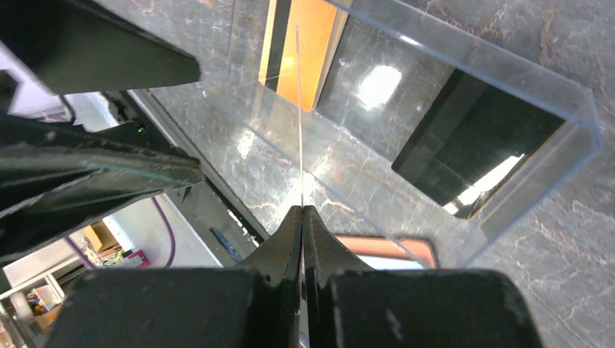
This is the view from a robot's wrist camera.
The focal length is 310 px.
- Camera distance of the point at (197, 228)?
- 466 mm
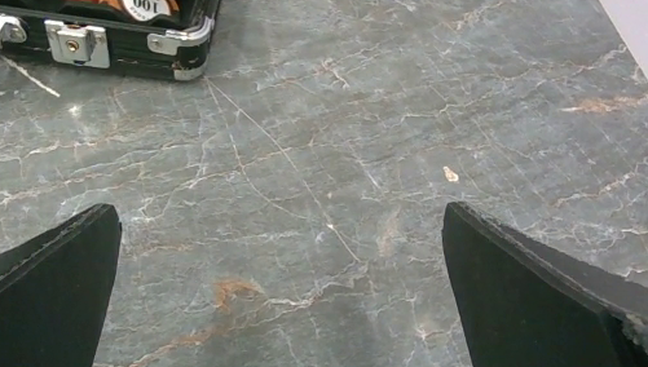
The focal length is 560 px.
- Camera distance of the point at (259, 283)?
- 234 mm
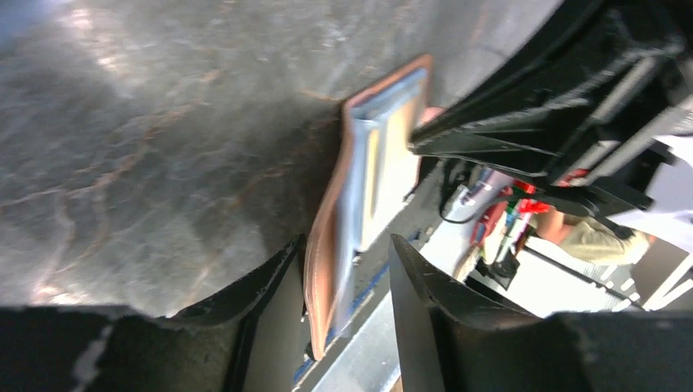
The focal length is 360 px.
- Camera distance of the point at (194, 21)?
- 98 mm
